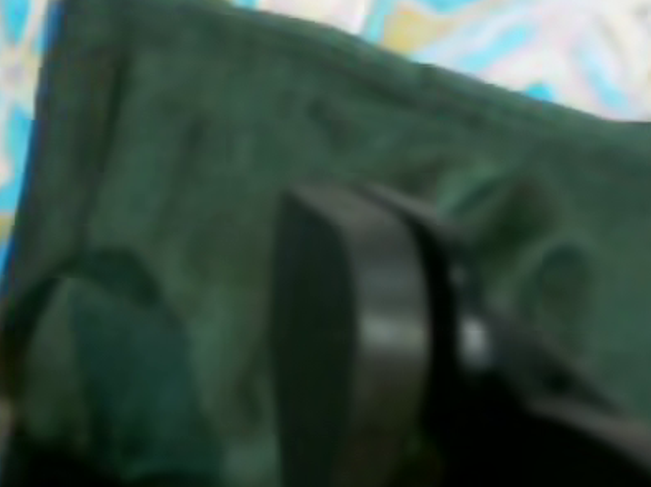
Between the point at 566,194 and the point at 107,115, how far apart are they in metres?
0.114

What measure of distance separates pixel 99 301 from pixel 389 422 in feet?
0.435

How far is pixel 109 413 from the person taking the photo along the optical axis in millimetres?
204

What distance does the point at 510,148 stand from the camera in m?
0.235

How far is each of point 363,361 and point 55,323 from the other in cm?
13.5

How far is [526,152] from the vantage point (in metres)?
0.236

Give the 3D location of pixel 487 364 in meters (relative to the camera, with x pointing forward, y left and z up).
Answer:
(0.086, -0.014, -0.011)

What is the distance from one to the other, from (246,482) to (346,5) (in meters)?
0.118

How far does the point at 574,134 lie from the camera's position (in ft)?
0.786

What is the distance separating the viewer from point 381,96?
0.226 meters

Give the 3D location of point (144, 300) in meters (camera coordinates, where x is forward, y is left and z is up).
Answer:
(0.208, 0.043, -0.014)

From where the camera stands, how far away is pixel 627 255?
24.3 centimetres

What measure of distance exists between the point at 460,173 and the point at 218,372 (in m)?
0.077

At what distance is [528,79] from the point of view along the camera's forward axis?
0.780 ft

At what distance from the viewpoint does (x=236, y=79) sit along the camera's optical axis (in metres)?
0.217

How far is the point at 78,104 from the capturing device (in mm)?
207

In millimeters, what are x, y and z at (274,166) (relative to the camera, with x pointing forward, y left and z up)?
(218, 13, 18)
